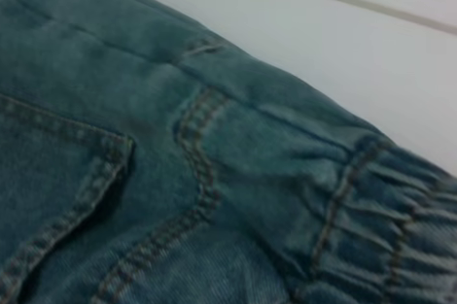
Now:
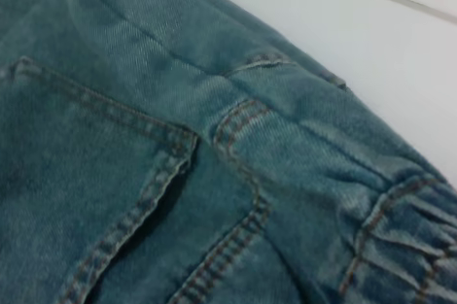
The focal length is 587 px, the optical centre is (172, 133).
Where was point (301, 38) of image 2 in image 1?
[223, 35]
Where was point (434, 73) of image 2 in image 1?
[354, 61]
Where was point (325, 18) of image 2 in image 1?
[245, 14]
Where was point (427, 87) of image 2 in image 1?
[348, 76]
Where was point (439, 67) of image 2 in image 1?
[360, 55]
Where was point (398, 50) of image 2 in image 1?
[318, 41]
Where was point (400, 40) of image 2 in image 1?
[320, 30]
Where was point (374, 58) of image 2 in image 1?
[296, 51]
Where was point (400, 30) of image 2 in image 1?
[319, 21]
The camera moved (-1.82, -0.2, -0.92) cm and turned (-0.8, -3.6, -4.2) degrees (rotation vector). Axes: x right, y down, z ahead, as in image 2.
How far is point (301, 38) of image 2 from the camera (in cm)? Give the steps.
In image 1: (223, 35)
Lens distortion: small
With the camera's turn undone = (223, 35) rotated by (0.8, 3.6, 4.2) degrees = (268, 31)
Shift in x = 268 - 301 = -33 px
Pixels from centre = 268 - 172 = 96 px
Depth = (focal length · move right - pixels from centre · move ahead) / shift = (587 · (-1.82) - 96 · (-0.92)) / (-33) = (-1068.34 - (-88.32)) / (-33) = -980.02 / (-33) = 29.7 cm
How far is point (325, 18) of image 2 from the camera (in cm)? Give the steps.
In image 1: (245, 14)
Lens distortion: small
With the camera's turn undone = (245, 14) rotated by (0.8, 3.6, 4.2) degrees = (292, 11)
Shift in x = 292 - 325 = -33 px
Pixels from centre = 292 - 172 = 120 px
Depth = (focal length · move right - pixels from centre · move ahead) / shift = (587 · (-1.82) - 120 · (-0.92)) / (-33) = (-1068.34 - (-110.4)) / (-33) = -957.94 / (-33) = 29.0 cm
